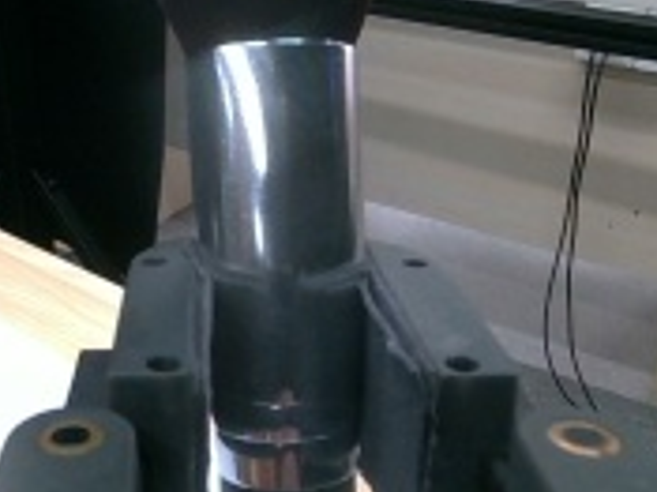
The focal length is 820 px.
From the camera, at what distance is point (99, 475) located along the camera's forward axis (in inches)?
2.49

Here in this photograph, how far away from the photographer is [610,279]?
4.922 feet

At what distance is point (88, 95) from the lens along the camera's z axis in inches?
54.14

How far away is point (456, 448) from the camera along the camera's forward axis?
7.7 centimetres

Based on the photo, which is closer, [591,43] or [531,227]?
[591,43]

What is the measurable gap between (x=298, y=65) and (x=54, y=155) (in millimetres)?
1503

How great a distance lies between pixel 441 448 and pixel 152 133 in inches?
51.93

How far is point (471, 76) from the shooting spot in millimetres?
1419

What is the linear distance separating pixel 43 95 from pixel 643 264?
1075 mm

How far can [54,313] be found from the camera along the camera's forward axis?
0.538 metres

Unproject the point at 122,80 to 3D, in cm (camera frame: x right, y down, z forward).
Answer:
(-34.3, -27.5, 132.3)

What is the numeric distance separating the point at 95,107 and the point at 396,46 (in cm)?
53.4

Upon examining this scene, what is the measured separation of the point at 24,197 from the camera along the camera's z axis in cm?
153.5

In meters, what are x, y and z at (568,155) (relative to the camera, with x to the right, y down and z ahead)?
(0.382, -0.146, 1.400)

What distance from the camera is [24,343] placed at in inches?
18.51

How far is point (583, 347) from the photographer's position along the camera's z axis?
158.1 centimetres

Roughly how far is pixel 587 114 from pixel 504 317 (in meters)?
0.444

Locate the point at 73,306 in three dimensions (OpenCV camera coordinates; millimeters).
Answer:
(-177, 41, 546)

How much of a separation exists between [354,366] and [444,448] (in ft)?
0.061
